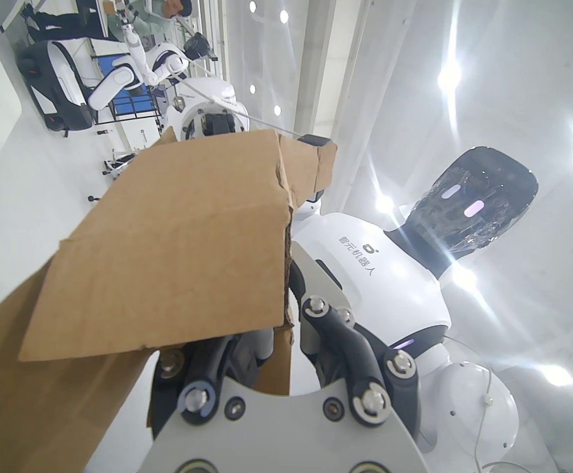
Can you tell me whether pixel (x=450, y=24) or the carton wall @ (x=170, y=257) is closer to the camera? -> The carton wall @ (x=170, y=257)
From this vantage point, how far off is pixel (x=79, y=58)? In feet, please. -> Around 9.5 feet
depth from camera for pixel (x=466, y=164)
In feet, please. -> Around 1.4 feet
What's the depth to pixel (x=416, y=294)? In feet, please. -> Around 1.1 feet
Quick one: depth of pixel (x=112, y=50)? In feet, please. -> Around 12.1 feet
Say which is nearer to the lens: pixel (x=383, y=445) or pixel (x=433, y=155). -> Pixel (x=383, y=445)
